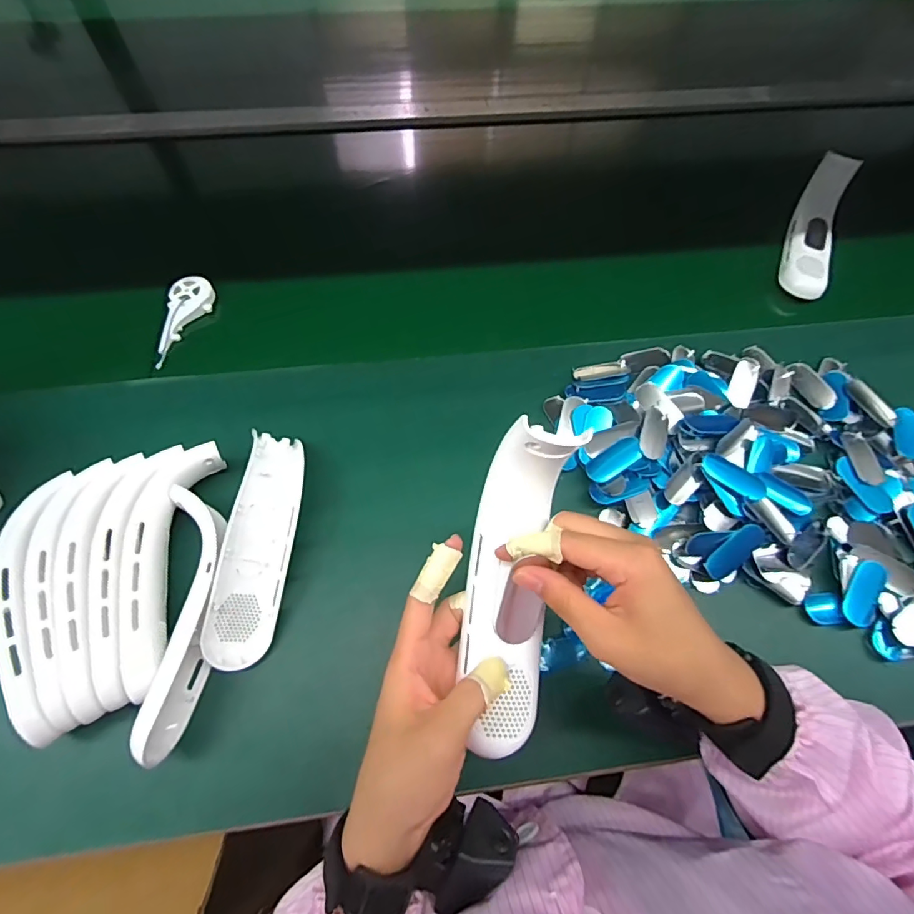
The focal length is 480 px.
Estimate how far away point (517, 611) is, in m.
0.260
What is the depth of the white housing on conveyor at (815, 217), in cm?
58.4
